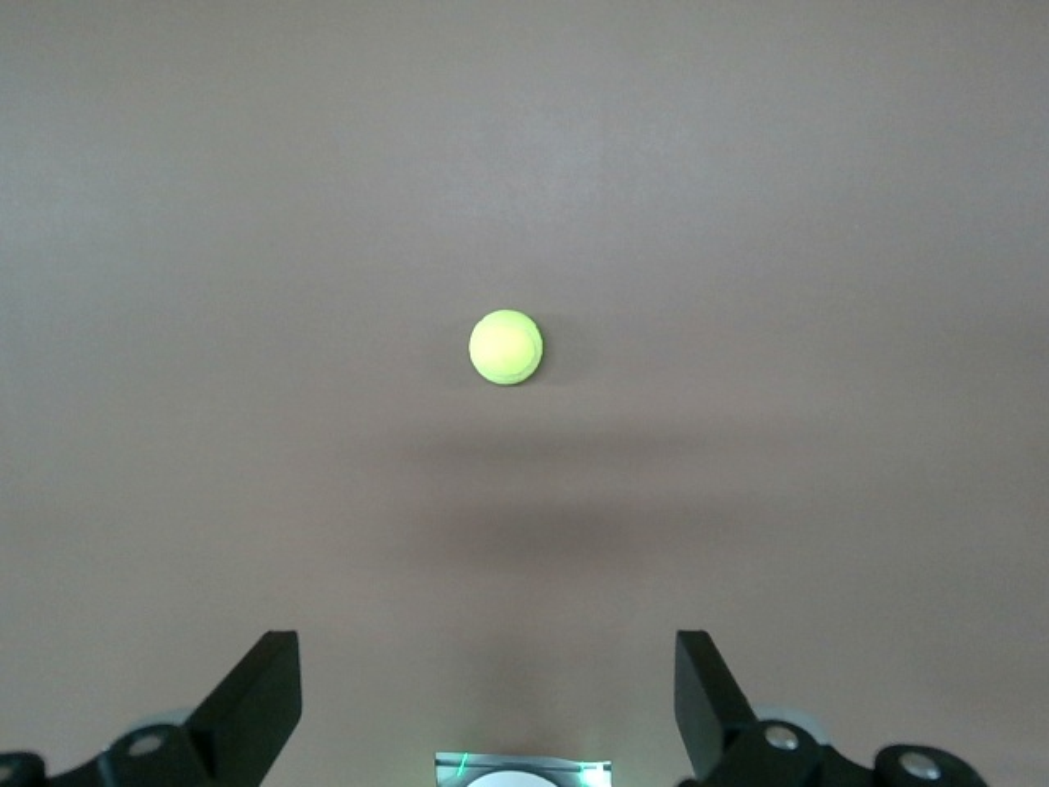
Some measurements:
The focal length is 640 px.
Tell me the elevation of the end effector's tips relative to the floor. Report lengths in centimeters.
About 44.9 centimetres.
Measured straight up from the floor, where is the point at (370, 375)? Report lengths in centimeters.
About 0.0 centimetres.
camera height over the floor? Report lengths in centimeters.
About 59.7 centimetres.
